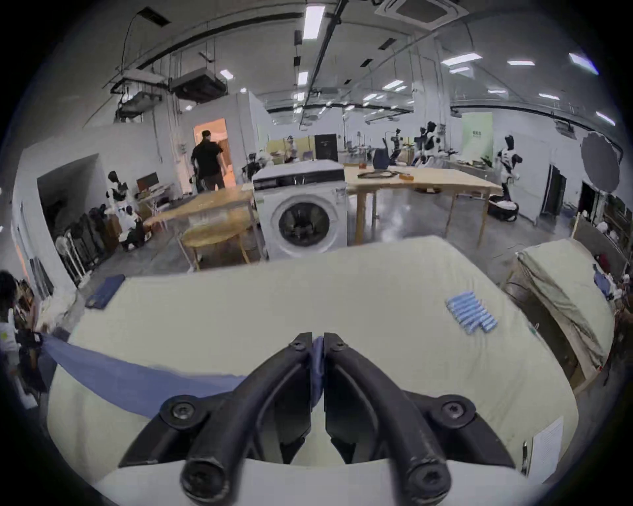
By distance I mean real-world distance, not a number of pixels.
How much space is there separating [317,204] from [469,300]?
1.013 m

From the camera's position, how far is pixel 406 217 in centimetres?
258.4

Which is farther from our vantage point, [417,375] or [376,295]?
[376,295]

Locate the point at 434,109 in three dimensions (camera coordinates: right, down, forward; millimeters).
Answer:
(3727, -4555, 3993)

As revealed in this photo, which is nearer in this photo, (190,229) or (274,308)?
(274,308)

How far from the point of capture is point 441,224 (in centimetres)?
229.5

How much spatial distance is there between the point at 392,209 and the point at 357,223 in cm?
182.3

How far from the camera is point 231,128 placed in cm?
457.7

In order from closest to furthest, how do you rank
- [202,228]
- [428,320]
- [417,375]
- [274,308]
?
[417,375] < [428,320] < [274,308] < [202,228]

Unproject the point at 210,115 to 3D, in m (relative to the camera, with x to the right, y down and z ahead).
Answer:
(-3.311, -4.330, 4.190)

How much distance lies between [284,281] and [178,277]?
0.536 meters

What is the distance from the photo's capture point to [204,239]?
1.362 m

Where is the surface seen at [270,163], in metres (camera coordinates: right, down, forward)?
(-0.650, -1.272, 2.400)

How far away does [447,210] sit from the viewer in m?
2.740

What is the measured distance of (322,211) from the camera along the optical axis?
126.1cm

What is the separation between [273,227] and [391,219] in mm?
1893

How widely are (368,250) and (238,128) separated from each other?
6044 mm

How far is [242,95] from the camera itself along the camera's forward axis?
160.77 inches

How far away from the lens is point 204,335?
46.5 centimetres

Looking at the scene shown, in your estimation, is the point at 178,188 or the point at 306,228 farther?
the point at 178,188

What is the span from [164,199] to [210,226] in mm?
3835

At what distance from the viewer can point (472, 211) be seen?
265.7 centimetres

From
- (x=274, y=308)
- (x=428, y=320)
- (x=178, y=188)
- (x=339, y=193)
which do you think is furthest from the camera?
(x=178, y=188)
